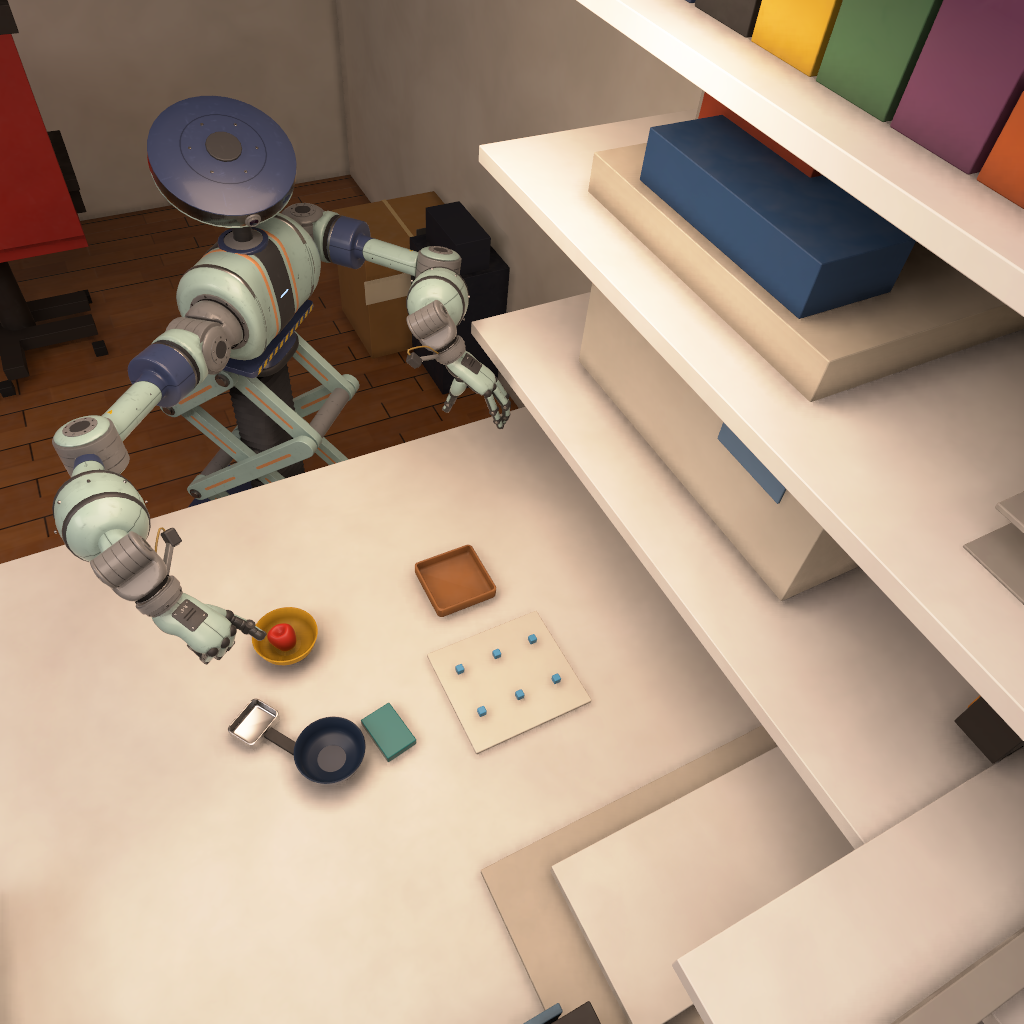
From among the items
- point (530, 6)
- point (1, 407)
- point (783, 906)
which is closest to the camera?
point (783, 906)

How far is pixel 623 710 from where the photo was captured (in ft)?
4.958

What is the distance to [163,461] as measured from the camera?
2.779m

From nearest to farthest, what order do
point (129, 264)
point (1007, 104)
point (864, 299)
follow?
point (1007, 104) → point (864, 299) → point (129, 264)

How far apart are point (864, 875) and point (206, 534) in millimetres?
1348

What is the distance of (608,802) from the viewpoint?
1.397 metres

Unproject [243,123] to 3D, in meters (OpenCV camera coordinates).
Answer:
(-0.517, -0.749, 1.560)

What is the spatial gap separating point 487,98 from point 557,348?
136.4 centimetres

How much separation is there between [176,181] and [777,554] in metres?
1.250

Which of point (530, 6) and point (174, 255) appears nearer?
point (530, 6)

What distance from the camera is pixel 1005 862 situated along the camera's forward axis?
3.343 feet

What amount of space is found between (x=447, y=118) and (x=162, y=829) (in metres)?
2.499

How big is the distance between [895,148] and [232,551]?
1382 millimetres

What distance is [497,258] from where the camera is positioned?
2838 mm

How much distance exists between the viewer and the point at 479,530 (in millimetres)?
1763

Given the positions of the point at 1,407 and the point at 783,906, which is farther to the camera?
the point at 1,407

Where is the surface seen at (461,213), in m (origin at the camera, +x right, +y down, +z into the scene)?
(-0.174, -1.027, 2.785)

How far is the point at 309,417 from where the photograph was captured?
296.9 cm

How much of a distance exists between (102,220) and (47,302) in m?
0.754

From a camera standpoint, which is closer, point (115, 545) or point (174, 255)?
point (115, 545)

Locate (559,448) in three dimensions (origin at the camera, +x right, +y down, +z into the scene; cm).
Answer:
(8.7, -11.7, 148.5)

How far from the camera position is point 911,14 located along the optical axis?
72.7 cm

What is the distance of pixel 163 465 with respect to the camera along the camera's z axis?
2.768m
